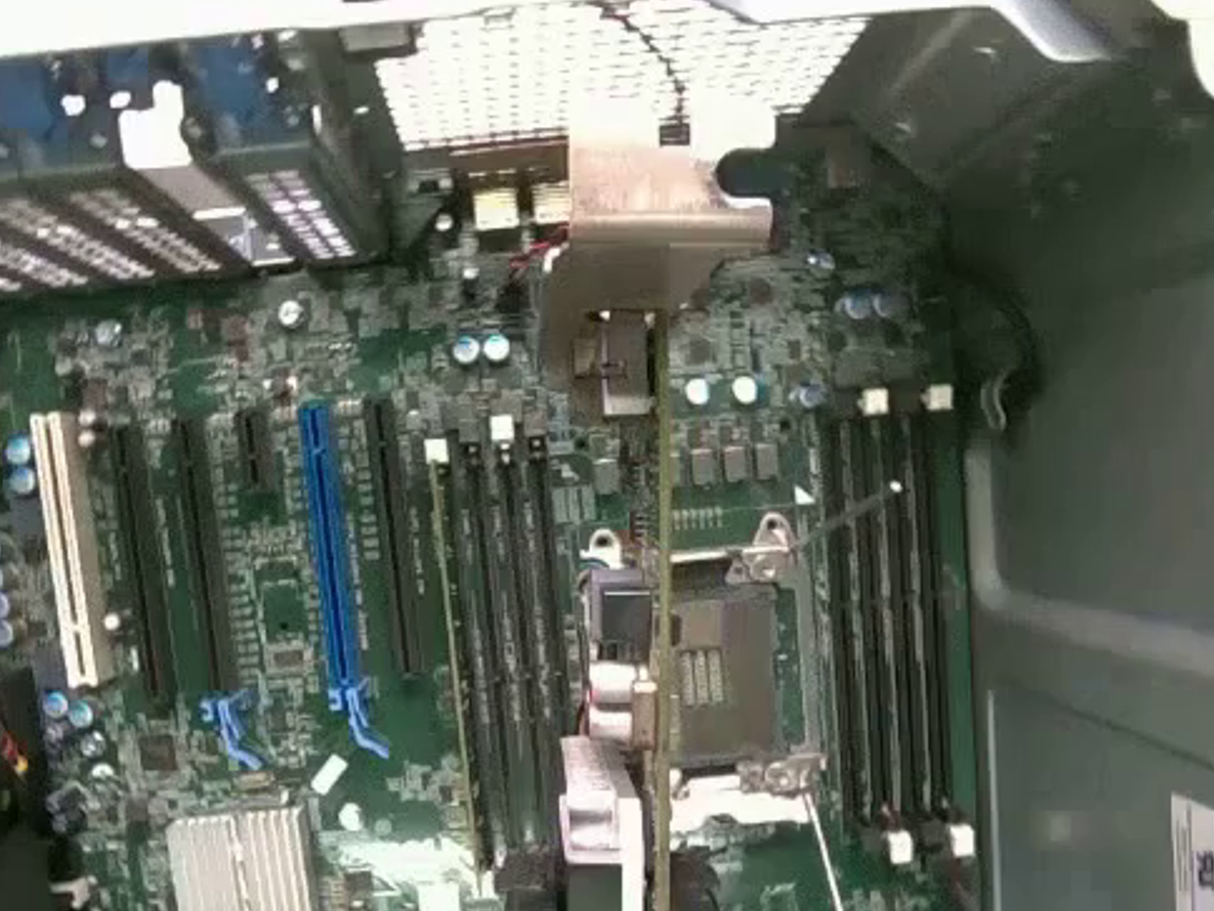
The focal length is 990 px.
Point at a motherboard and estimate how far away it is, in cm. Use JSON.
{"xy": [312, 550], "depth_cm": 32.0}
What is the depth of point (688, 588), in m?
0.323
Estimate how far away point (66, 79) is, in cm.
19.8
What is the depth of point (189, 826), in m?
0.323
